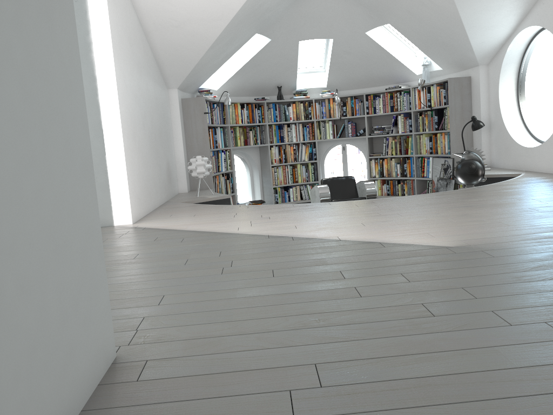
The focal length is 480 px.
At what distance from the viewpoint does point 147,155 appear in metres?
5.10

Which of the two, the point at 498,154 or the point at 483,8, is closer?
the point at 483,8

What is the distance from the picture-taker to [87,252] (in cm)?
136

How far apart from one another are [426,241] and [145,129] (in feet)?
11.1

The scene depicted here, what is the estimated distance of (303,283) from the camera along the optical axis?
2137 millimetres

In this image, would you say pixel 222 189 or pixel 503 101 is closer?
pixel 503 101

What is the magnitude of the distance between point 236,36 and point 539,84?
28315mm

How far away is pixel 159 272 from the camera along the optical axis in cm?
255

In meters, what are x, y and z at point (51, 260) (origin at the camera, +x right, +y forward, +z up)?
(-0.53, 1.12, -0.16)

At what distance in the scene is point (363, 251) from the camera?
263cm

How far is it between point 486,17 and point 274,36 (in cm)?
312

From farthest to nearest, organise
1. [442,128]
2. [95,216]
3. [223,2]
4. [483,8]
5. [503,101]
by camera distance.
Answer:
1. [442,128]
2. [503,101]
3. [483,8]
4. [223,2]
5. [95,216]

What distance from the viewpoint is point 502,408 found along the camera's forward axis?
109 cm

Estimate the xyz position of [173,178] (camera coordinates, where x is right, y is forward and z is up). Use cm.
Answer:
(-141, 653, 21)

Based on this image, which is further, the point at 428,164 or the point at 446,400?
the point at 428,164

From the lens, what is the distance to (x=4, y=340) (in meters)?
0.90

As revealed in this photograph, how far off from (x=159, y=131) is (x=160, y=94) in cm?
59

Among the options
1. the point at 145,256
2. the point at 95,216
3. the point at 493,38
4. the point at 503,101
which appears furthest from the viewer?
the point at 503,101

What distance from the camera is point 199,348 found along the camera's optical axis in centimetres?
154

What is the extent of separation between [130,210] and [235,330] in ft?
9.49

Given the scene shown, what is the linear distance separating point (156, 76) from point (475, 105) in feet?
15.1

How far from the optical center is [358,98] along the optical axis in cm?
900

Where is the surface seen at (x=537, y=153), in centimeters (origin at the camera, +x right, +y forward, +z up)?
(320, 588, 49)
